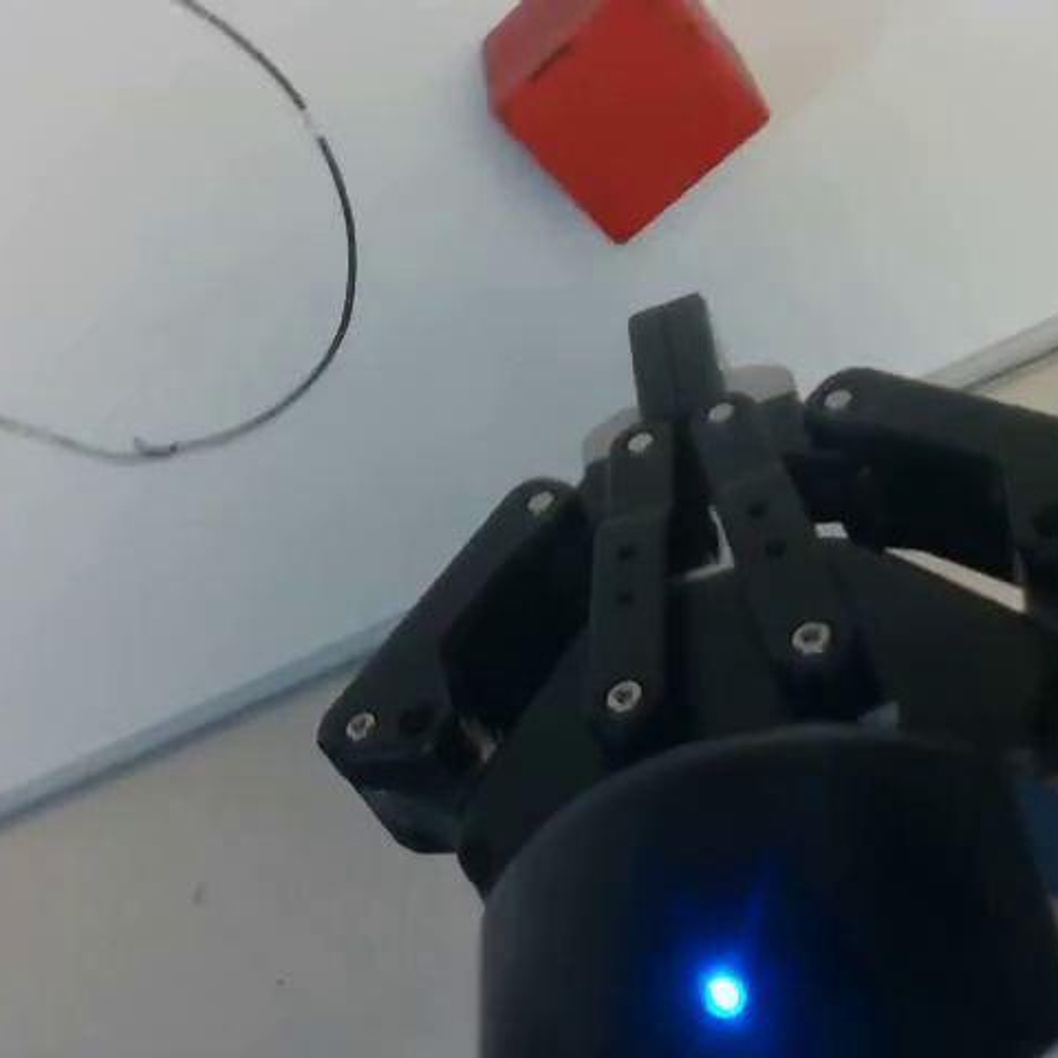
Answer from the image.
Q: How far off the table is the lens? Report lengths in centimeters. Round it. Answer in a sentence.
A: The lens's height over the table is 37 centimeters.
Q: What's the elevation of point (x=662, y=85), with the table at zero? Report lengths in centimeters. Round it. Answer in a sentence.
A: Relative to the table, the height of point (x=662, y=85) is 6 centimeters.
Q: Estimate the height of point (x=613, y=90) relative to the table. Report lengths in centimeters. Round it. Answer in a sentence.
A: Relative to the table, the height of point (x=613, y=90) is 5 centimeters.
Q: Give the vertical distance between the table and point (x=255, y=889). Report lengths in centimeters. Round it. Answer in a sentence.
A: Relative to the table, the height of point (x=255, y=889) is 0 centimeters.
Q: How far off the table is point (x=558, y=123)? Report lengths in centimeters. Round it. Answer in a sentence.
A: Point (x=558, y=123) is 5 centimeters above the table.
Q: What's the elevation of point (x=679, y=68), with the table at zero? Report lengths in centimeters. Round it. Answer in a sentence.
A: Relative to the table, the height of point (x=679, y=68) is 6 centimeters.
